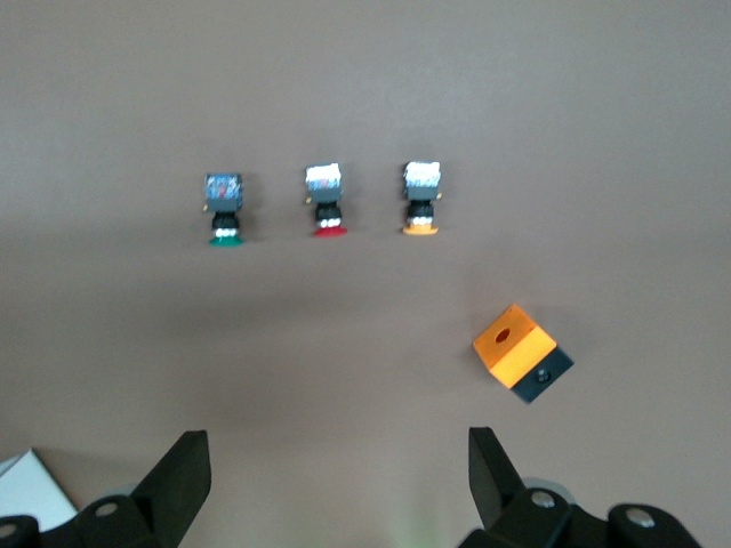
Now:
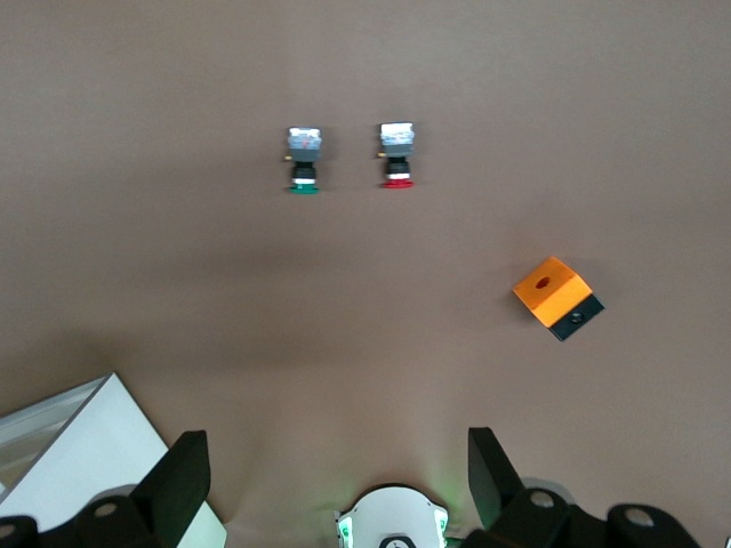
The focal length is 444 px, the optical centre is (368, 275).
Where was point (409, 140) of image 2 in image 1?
[337, 184]
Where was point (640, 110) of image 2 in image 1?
[595, 140]
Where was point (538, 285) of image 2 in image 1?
[498, 339]
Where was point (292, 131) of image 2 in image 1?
[208, 180]
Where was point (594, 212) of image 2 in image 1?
[557, 254]
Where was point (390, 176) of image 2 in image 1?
[320, 223]
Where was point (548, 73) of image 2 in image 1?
[488, 105]
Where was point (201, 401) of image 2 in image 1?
[132, 479]
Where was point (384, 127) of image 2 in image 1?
[309, 171]
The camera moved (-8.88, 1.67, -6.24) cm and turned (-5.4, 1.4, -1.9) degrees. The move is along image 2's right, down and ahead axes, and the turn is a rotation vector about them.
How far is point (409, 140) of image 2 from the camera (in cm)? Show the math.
Match in image 1: (337, 184)
Lens distortion: small
Without the rotation = (337, 184) rotated by (5.4, -1.4, 1.9) degrees = (329, 138)
Disparity in x = 329 - 409 = -80 px
Pixels from centre = 329 - 368 = -39 px
Depth = (focal length × move right - pixels from centre × move ahead) / disparity = (444 × (-8.88) - (-39) × (-6.24)) / (-80) = (-3942.72 - 243.36) / (-80) = -4186.08 / (-80) = 52.3 cm
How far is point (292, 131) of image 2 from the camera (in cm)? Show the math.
Match in image 1: (208, 180)
Lens distortion: small
Without the rotation = (208, 180) rotated by (5.4, -1.4, 1.9) degrees = (195, 128)
Disparity in x = 195 - 292 = -97 px
Pixels from centre = 195 - 368 = -173 px
Depth = (focal length × move right - pixels from centre × move ahead) / disparity = (444 × (-8.88) - (-173) × (-6.24)) / (-97) = (-3942.72 - 1079.52) / (-97) = -5022.24 / (-97) = 51.8 cm
